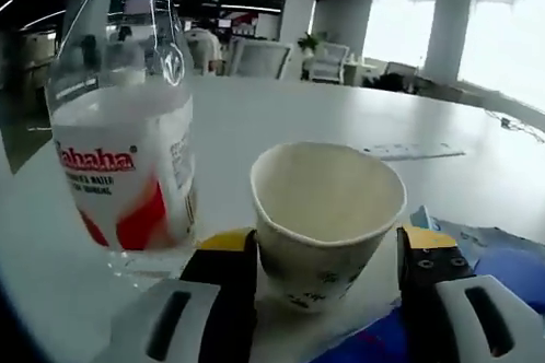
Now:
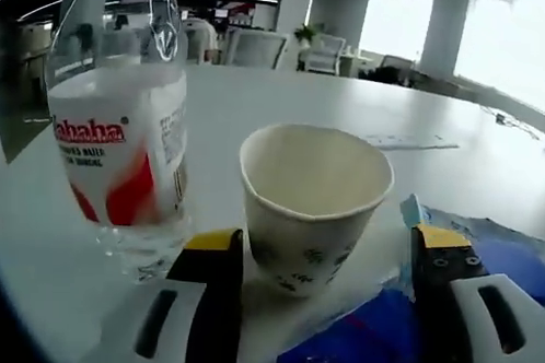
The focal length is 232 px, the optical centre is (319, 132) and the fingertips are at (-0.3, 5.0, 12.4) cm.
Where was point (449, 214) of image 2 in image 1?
[458, 225]
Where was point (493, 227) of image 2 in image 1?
[502, 236]
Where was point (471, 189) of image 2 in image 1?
[478, 196]
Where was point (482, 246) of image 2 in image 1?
[487, 254]
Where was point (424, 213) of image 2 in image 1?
[433, 225]
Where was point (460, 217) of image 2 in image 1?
[469, 227]
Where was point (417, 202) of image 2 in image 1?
[426, 214]
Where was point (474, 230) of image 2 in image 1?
[483, 239]
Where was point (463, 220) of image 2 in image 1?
[472, 230]
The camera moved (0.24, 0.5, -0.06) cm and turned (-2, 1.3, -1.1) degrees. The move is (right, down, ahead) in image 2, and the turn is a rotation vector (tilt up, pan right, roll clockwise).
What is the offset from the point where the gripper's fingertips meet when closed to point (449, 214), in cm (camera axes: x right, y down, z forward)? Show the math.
Match in image 1: (458, 225)
Lens distortion: too large to triangulate
Estimated depth ≈ 17.0 cm
Right of the camera ≈ 11.2 cm
Down from the camera ≈ 7.1 cm
From the fingertips = (right, down, depth) - fingertips = (11.2, 7.1, 17.0) - (-0.3, 5.0, 12.4) = (11.5, 2.1, 4.6) cm
Is that point where the fingertips would close? no
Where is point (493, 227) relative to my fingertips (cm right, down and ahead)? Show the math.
Match in image 1: (502, 236)
Lens distortion: too large to triangulate
Estimated depth ≈ 16.0 cm
Right of the camera ≈ 16.4 cm
Down from the camera ≈ 9.0 cm
From the fingertips = (right, down, depth) - fingertips = (16.4, 9.0, 16.0) - (-0.3, 5.0, 12.4) = (16.7, 4.0, 3.6) cm
Is that point where the fingertips would close? no
